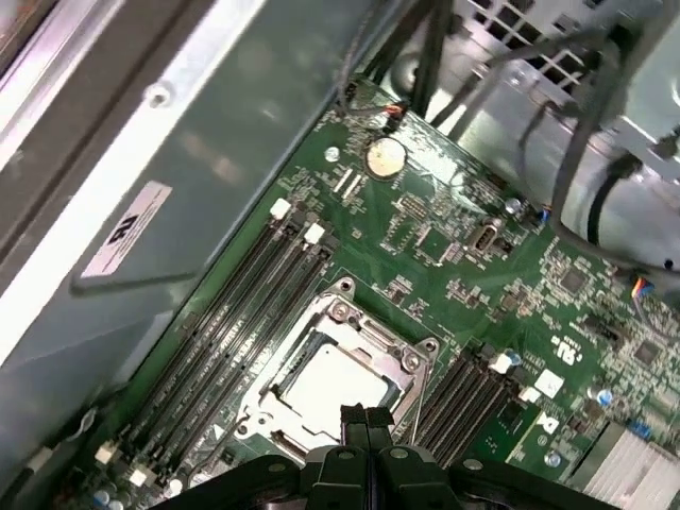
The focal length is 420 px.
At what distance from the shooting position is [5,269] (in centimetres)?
7.2

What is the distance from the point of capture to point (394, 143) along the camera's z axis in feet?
0.714

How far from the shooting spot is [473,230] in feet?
0.743

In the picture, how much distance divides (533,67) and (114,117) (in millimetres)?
232

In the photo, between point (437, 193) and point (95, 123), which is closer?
point (95, 123)

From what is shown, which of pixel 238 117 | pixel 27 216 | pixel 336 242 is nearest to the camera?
pixel 27 216

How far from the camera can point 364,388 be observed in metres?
0.217

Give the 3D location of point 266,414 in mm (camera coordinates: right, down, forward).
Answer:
(-38, 80, 216)

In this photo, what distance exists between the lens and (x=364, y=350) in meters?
0.217

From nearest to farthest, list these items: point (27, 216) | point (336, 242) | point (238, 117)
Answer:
1. point (27, 216)
2. point (238, 117)
3. point (336, 242)

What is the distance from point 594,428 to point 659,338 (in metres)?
0.062

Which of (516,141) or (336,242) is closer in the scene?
(336,242)

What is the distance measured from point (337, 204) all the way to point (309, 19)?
105 millimetres

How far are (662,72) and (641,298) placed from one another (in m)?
0.133

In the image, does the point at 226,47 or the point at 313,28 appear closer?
the point at 226,47

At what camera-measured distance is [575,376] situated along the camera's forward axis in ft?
0.754

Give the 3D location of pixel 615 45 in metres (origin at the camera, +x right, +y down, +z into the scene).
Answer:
(0.106, -0.083, 0.160)

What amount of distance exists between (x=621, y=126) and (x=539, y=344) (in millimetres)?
124

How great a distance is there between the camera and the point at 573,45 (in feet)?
0.644

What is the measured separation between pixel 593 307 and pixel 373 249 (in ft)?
0.415

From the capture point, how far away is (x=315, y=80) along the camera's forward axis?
176 mm

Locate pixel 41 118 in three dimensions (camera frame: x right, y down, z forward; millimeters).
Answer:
(-50, -24, 70)

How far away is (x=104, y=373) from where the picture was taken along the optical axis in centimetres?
19.2
